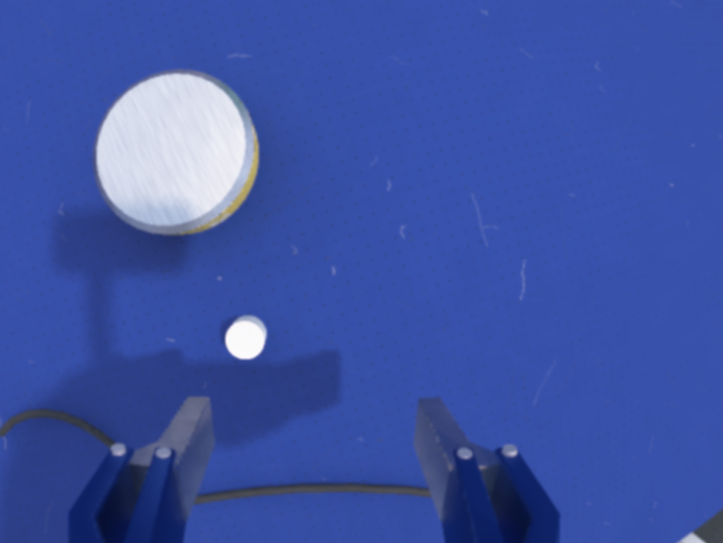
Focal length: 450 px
The estimated distance from the can at (176, 153) to the cap at (246, 337) is 0.100 m.
The estimated distance from the spot at (25, 65) to the spot at (345, 502) is 0.352 m.
The estimated distance from the spot at (406, 502) to the spot at (486, 68) is 0.280 m.
The estimated distance from the spot at (523, 309) to the spot at (322, 389) is 0.132 m.
Depth-wise, of the can at (176, 153) and the spot at (523, 309), the nearer is the can at (176, 153).
